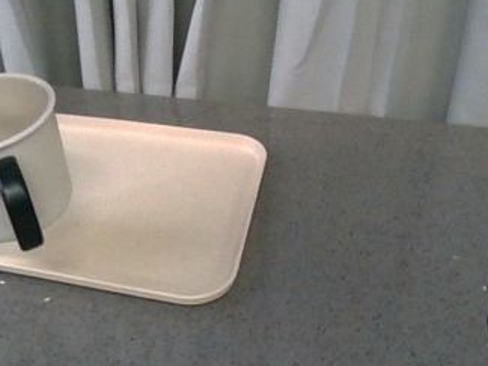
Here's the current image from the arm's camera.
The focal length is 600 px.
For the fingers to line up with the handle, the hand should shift 130 mm to the left.
